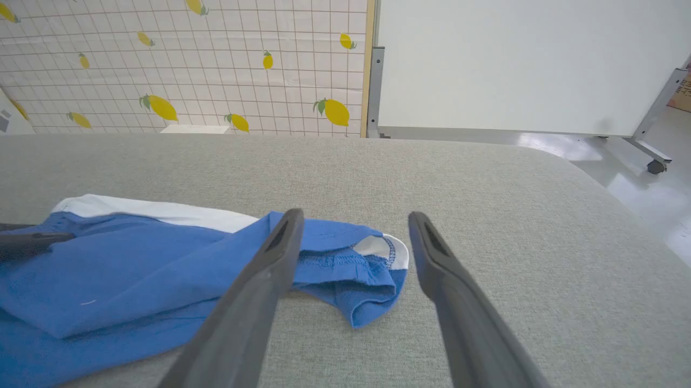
Depth estimate for the surface at column 179, row 248, please. Answer in a sentence.
Answer: In this image, the depth of the surface at column 179, row 248 is roughly 19.5 cm.
Tell me how far into the scene the surface at column 581, row 331 sits, measured from the camera. Answer in a sentence.
Answer: From the viewpoint of this photo, the surface at column 581, row 331 is 18.3 cm away.
What is the distance between the surface at column 261, row 96 and the surface at column 340, row 332, measured point to point? Answer in a sentence.
Answer: The estimated distance from the surface at column 340, row 332 to the surface at column 261, row 96 is 84.0 cm.
How far into the scene is the surface at column 523, row 23, counting from the camera? Answer in a sentence.
Answer: Measured from the camera, the surface at column 523, row 23 is 85.7 cm away.
